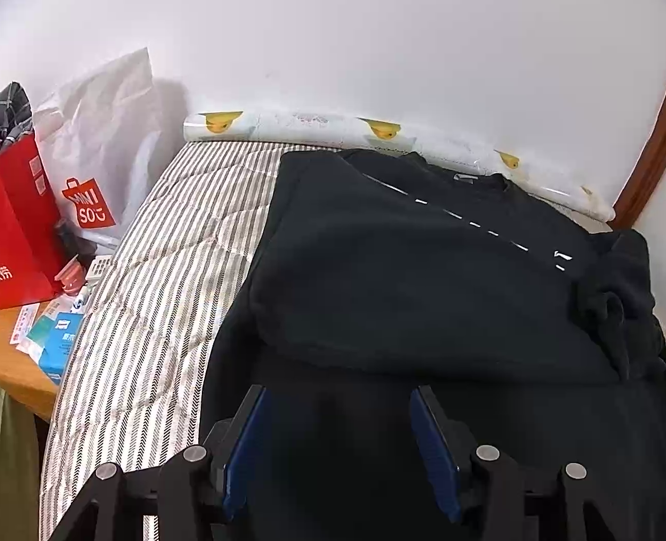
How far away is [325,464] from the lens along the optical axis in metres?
0.150

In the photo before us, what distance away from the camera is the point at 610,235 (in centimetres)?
38.1

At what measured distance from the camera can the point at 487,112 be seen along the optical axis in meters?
0.447

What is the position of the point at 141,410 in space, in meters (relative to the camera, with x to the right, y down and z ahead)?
(-0.126, 0.086, 0.164)

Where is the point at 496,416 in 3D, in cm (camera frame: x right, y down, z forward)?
(11.0, 9.5, 17.6)

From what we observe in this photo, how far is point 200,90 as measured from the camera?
41.9 cm

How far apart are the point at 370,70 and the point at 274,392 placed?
1.496 feet

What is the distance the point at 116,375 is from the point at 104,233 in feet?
1.154

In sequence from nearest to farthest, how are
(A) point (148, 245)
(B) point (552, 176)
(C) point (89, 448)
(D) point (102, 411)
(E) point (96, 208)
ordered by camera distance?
(C) point (89, 448)
(D) point (102, 411)
(A) point (148, 245)
(E) point (96, 208)
(B) point (552, 176)

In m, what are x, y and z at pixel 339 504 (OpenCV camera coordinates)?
(0.002, 0.122, 0.133)

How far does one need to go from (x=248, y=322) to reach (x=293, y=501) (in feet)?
0.357

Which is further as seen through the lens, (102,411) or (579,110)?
(579,110)

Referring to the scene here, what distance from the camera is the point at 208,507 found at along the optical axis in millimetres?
56

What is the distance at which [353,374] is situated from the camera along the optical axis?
192 mm

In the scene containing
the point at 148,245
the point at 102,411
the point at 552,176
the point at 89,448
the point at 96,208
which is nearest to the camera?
the point at 89,448

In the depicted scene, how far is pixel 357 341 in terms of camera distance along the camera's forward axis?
0.210 meters

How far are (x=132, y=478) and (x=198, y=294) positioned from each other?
0.609 feet

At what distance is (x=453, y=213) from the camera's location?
34.0 centimetres

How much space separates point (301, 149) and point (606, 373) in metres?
0.466

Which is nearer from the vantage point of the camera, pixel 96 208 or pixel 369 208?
pixel 369 208

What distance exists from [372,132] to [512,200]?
8.95 inches

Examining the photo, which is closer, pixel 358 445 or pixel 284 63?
pixel 358 445

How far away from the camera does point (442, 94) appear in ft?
1.421
